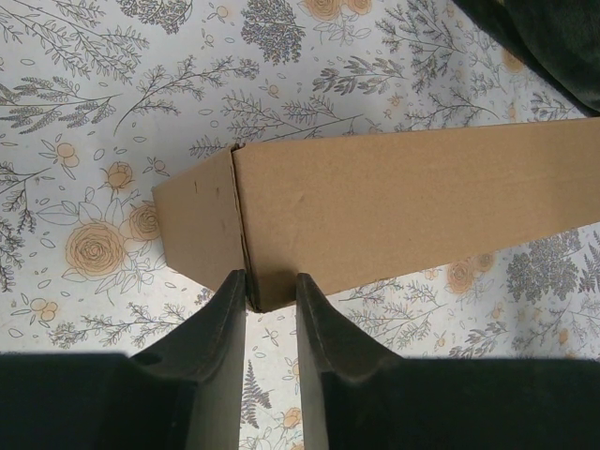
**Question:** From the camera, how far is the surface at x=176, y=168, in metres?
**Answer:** 0.305 metres

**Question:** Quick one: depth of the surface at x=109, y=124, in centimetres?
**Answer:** 28.2 centimetres

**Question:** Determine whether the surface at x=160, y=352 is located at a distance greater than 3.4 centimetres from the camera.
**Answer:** yep

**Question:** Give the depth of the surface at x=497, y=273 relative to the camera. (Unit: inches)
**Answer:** 18.9 inches

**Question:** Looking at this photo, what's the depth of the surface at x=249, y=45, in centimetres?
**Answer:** 33.2 centimetres

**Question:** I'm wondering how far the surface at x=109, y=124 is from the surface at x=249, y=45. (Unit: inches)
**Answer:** 5.2 inches

